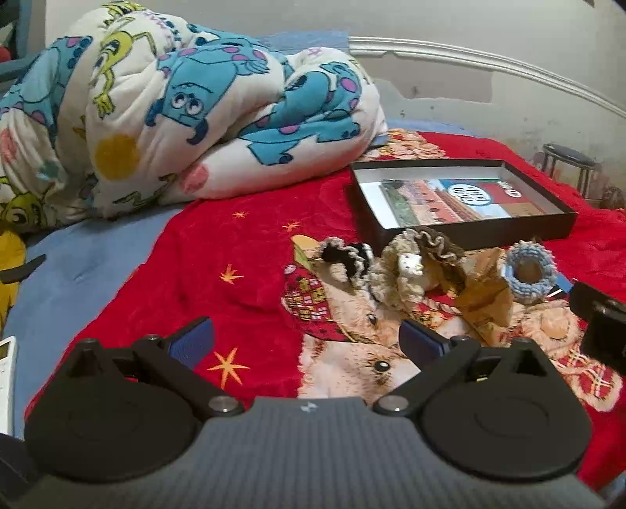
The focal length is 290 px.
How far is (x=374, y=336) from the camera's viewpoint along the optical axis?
0.234 metres

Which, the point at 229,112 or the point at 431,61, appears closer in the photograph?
the point at 229,112

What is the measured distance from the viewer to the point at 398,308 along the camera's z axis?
0.249 m

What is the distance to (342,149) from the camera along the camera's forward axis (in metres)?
0.496

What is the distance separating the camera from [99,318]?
24.3cm

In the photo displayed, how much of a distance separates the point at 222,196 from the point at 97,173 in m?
0.232

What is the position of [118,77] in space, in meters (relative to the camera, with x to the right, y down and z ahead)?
(-0.303, -0.273, 0.329)

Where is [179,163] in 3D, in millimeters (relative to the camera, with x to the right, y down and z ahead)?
(-218, -143, 441)

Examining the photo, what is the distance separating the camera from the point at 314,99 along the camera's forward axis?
0.464m

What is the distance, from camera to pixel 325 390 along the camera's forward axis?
0.603 feet

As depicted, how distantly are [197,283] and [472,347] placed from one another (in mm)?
258

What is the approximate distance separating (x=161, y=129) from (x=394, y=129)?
0.653 m

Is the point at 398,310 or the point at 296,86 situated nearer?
the point at 398,310

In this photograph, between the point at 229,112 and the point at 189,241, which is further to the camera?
the point at 229,112

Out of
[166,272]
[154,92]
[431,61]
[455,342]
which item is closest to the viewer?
[455,342]

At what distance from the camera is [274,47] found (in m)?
1.013

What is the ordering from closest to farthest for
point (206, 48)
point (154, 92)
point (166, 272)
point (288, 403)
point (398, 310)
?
point (288, 403), point (398, 310), point (166, 272), point (154, 92), point (206, 48)

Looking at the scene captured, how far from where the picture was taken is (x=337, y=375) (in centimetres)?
19.4

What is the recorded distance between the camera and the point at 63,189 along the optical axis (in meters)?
0.451

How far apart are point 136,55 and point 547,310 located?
667 millimetres

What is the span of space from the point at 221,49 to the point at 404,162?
1.319 feet

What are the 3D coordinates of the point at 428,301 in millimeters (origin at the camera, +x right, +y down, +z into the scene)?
(112, 49, 255)

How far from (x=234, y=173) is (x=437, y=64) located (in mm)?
1152
